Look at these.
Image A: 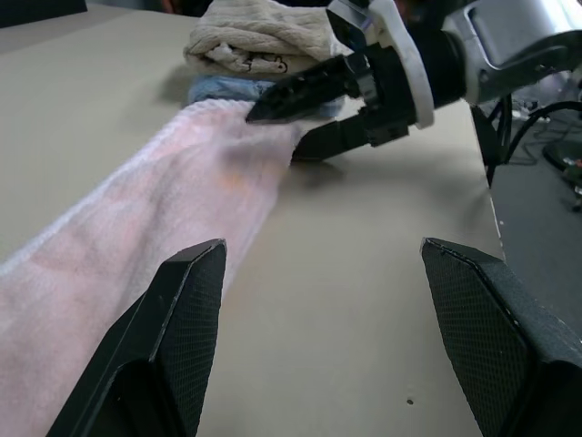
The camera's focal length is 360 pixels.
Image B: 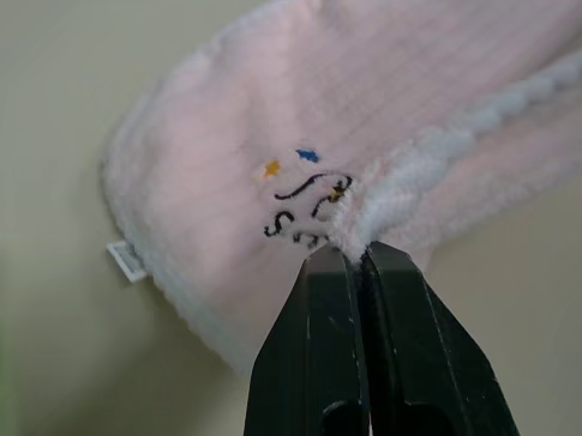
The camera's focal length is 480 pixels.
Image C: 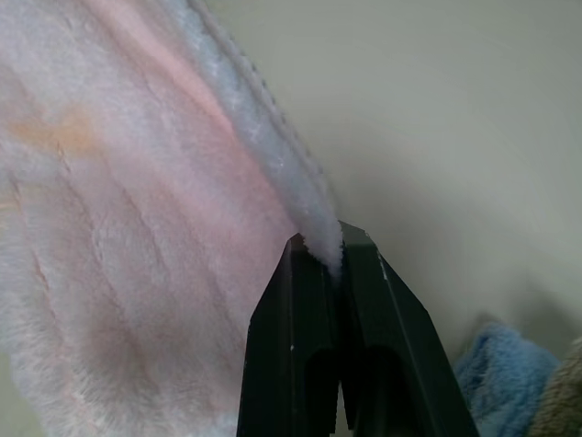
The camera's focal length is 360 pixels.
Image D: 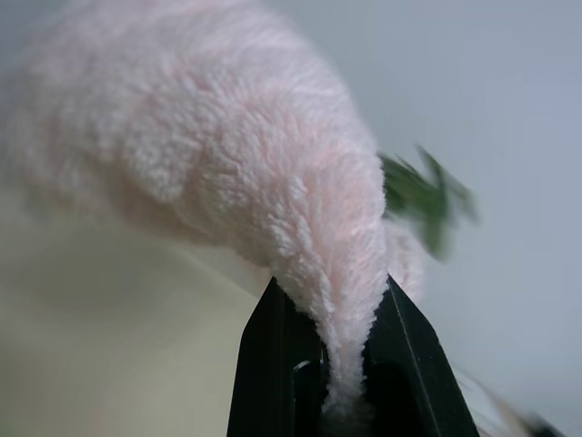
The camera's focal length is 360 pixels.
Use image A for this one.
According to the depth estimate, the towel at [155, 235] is 19 centimeters from the camera.
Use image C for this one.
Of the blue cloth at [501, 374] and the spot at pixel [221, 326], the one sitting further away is the blue cloth at [501, 374].
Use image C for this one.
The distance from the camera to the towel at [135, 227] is 11 centimeters.
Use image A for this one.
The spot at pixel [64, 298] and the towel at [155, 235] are 5 centimeters apart.
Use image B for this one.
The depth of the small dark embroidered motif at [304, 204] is 18 centimeters.
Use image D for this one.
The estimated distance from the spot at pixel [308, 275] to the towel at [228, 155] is 3 centimeters.
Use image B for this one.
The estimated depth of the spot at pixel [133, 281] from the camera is 18 centimeters.
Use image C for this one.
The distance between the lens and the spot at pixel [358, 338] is 6 centimeters.
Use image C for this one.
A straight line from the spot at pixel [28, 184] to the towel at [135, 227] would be 4 centimeters long.
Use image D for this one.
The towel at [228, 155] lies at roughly 7 centimeters from the camera.
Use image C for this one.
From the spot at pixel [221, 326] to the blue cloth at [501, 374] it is 11 centimeters.
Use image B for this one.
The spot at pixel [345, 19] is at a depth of 23 centimeters.
